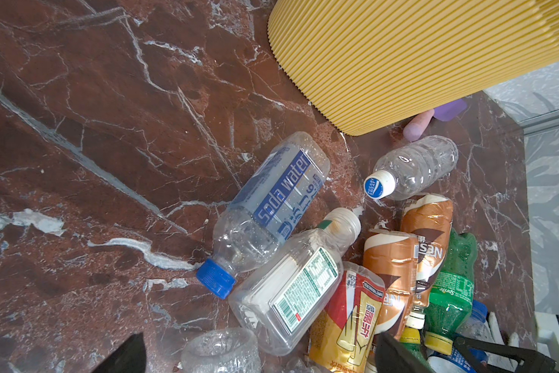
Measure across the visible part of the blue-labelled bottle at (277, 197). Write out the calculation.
Physical span ≈ 15.8 cm
Edge pixels: (207, 286), (318, 145)
Span in pixels = √((318 − 207)² + (286 − 145)²) = 179 px
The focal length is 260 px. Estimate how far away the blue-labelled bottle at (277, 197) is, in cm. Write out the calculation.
Depth = focal length × physical span / span in pixels = 260 × 15.8 / 179 = 22.9 cm
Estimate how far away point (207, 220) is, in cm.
25.2
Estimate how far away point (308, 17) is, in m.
0.26
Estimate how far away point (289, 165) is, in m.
0.23
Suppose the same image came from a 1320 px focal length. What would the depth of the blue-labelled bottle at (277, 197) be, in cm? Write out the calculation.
Depth = focal length × physical span / span in pixels = 1320 × 15.8 / 179 = 116.5 cm
